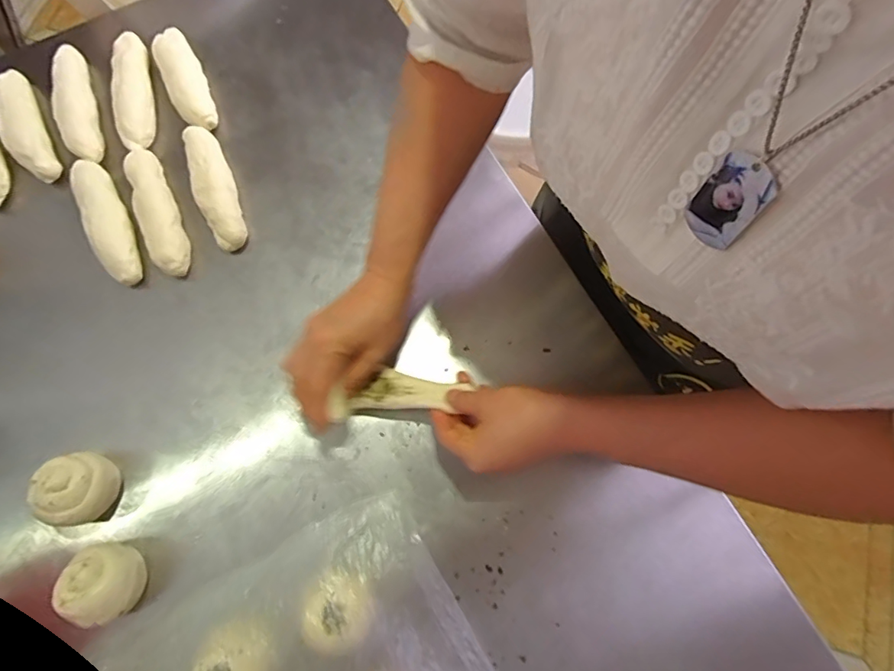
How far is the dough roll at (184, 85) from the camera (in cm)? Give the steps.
Edges: (168, 28), (211, 131)
Real size ≈ 12.9 cm
Size in the image = √((211 − 168)² + (131 − 28)²) = 112 px
Focal length ≈ 490 px
Depth = focal length × real size ÷ size in the image = 490 × 12.9 ÷ 112 = 56.4 cm
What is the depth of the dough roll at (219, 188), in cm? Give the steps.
Edges: (193, 125), (233, 252)
Real size ≈ 14.5 cm
Size in the image = √((233 − 193)² + (252 − 125)²) = 133 px
Depth = focal length × real size ÷ size in the image = 490 × 14.5 ÷ 133 = 53.4 cm
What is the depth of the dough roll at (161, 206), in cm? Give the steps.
Edges: (134, 149), (180, 277)
Real size ≈ 14.7 cm
Size in the image = √((180 − 134)² + (277 − 149)²) = 136 px
Depth = focal length × real size ÷ size in the image = 490 × 14.7 ÷ 136 = 53.0 cm
